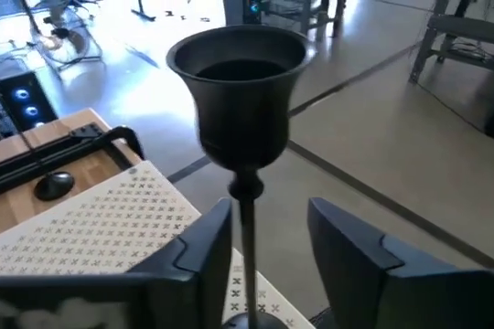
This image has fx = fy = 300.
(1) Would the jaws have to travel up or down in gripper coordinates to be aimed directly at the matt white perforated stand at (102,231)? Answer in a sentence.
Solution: You'd move down.
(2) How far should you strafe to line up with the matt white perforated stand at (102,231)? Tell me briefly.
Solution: Just about 6.5 inches to the left.
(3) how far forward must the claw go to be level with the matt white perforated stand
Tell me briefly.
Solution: Still 6.8 inches.
